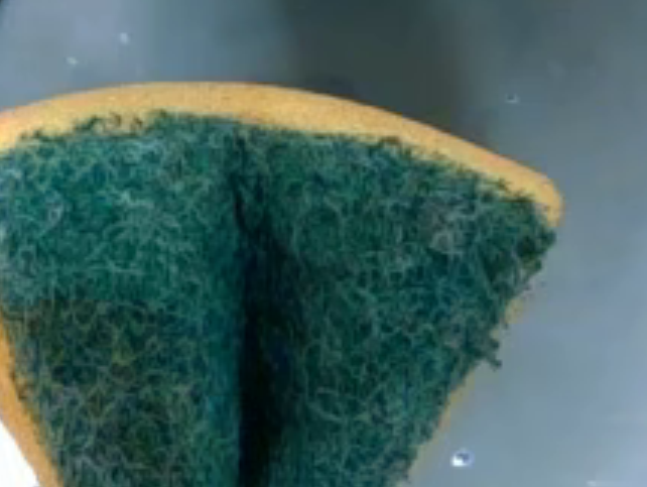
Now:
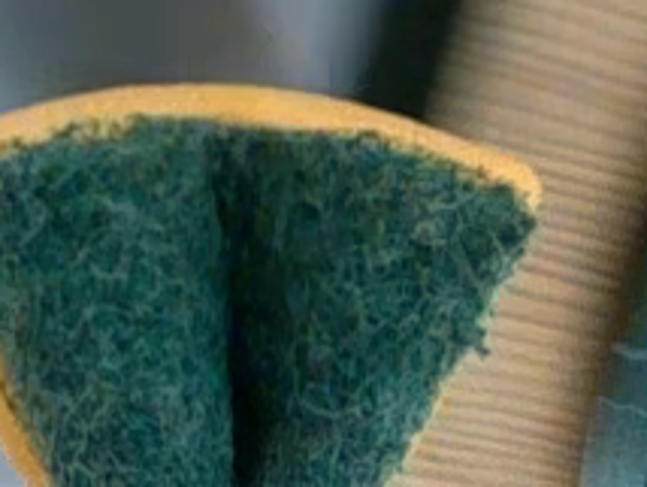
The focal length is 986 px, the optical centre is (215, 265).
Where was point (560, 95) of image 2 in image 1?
out of view
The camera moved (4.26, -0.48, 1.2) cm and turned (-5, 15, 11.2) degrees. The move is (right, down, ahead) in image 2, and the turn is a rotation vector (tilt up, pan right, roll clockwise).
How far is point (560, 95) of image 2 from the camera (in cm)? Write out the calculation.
In image 1: out of view, so can't triangulate
Depth by eye ≈ 21.2 cm
